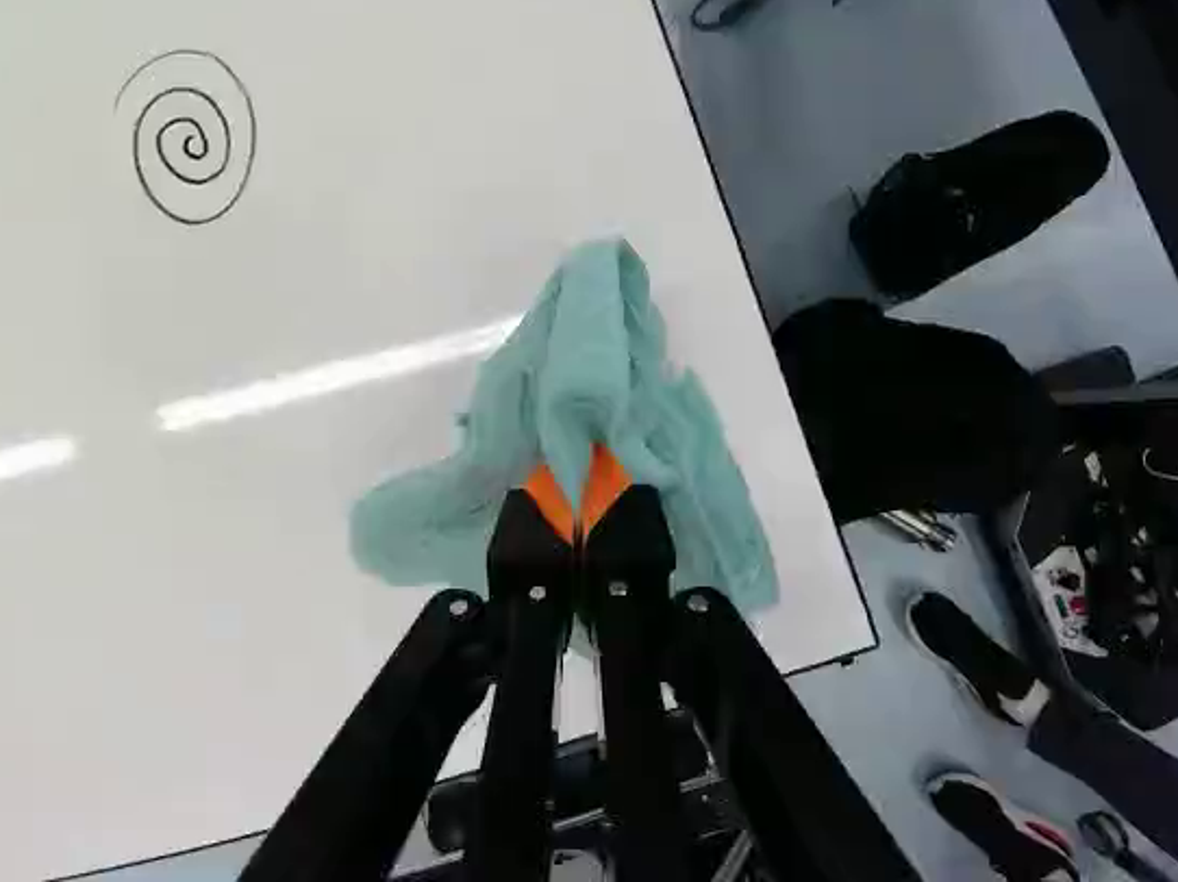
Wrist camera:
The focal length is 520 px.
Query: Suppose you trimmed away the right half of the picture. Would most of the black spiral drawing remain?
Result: yes
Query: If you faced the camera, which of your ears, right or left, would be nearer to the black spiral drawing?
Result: right
